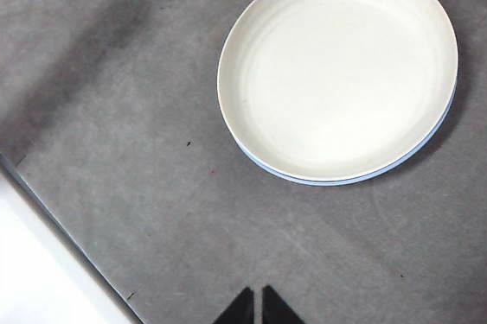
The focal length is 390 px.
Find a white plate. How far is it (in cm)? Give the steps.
Pixel: (337, 85)
Endpoints: (217, 92), (454, 92)
Apparent size = 454 - 217 = 237 px
Actual size ~ 19.9 cm
Depth = focal length * actual size / apparent size = 390 * 19.9 / 237 = 32.7 cm
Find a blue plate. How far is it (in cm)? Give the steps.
Pixel: (330, 183)
Endpoints: (217, 92), (455, 92)
Apparent size = 455 - 217 = 238 px
Actual size ~ 19.9 cm
Depth = focal length * actual size / apparent size = 390 * 19.9 / 238 = 32.6 cm
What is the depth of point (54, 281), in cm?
39.0
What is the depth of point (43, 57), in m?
0.48
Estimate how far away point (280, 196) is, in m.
0.35
